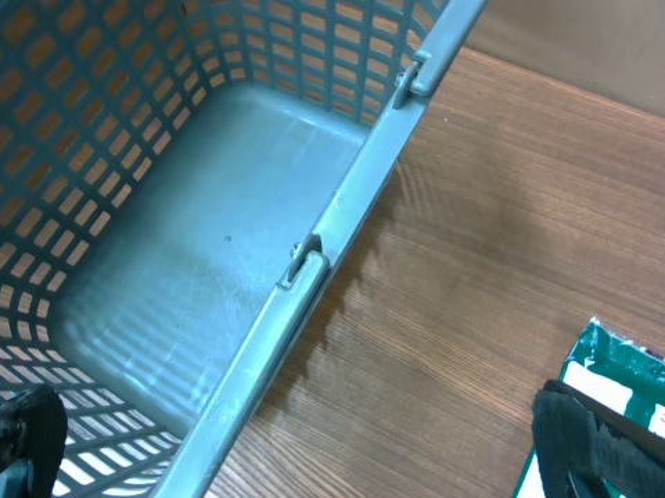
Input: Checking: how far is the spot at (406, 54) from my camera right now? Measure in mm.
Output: 376 millimeters
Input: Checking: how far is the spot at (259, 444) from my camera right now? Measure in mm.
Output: 413 millimeters
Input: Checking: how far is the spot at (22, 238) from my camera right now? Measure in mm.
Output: 365 millimeters
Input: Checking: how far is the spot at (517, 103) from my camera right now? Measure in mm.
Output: 546 millimeters
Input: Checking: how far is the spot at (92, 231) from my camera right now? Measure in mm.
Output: 436 millimeters
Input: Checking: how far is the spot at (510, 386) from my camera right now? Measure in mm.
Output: 427 millimeters
